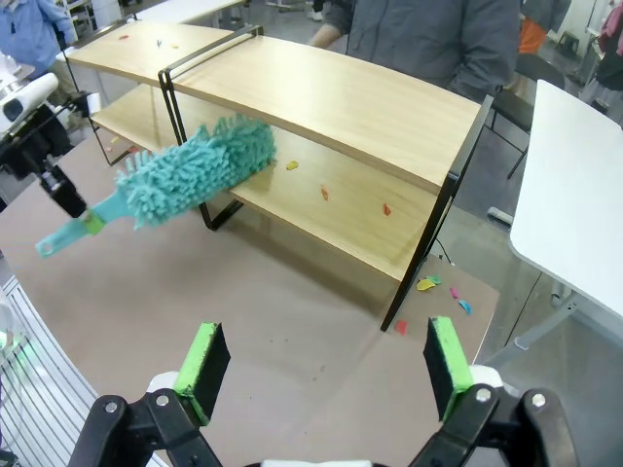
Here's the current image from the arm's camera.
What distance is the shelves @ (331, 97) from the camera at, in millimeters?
about 409 millimeters
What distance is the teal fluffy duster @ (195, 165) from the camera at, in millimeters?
about 474 millimeters
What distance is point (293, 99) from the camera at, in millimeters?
about 407 millimeters
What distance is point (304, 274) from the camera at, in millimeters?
about 657 millimeters
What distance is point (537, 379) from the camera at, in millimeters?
about 1160 millimeters
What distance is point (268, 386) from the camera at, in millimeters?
about 531 millimeters
